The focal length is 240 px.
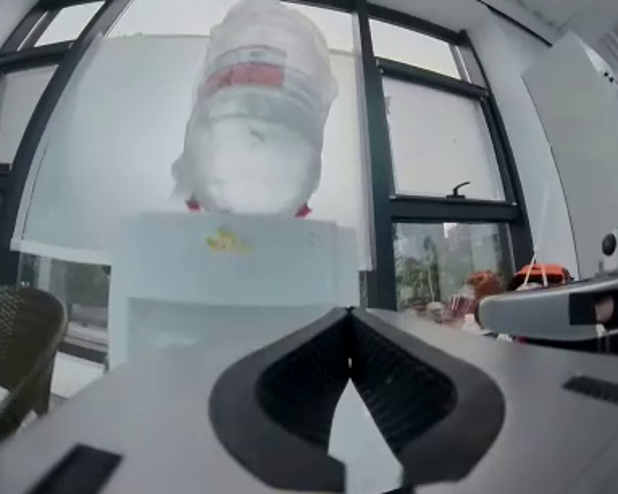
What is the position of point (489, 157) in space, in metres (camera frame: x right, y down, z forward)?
(1.068, -0.492, 1.130)

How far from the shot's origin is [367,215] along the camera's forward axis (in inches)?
38.11

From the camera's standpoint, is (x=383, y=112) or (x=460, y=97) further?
(x=460, y=97)

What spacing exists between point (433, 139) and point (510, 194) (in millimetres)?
572

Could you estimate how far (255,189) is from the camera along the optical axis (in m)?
0.328

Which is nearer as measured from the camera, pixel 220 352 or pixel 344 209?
pixel 220 352

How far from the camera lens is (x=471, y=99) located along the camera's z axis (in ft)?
3.791

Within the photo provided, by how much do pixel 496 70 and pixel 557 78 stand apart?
1.669 ft

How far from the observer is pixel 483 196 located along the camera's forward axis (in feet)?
3.581

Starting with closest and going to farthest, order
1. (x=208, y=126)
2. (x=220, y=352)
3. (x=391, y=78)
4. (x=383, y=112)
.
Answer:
(x=220, y=352) → (x=208, y=126) → (x=383, y=112) → (x=391, y=78)

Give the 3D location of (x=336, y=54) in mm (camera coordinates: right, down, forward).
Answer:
(129, -1077, 1087)

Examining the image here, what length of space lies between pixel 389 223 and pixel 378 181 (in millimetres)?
182

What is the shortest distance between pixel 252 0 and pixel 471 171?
127.9cm

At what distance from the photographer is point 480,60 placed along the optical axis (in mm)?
1161

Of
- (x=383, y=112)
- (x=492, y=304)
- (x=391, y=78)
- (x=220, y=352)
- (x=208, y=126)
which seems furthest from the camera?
(x=391, y=78)

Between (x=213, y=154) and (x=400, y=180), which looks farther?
(x=400, y=180)

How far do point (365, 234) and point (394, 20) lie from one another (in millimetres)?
1601

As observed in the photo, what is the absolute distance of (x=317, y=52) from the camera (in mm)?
387

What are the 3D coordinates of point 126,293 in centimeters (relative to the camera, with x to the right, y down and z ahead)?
(-20.7, 6.0, 25.6)

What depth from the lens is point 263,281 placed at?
0.903ft

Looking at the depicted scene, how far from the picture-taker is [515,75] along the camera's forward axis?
0.919 m

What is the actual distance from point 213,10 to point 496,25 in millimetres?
1979

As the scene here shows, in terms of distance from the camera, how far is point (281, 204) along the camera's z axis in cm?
34.0
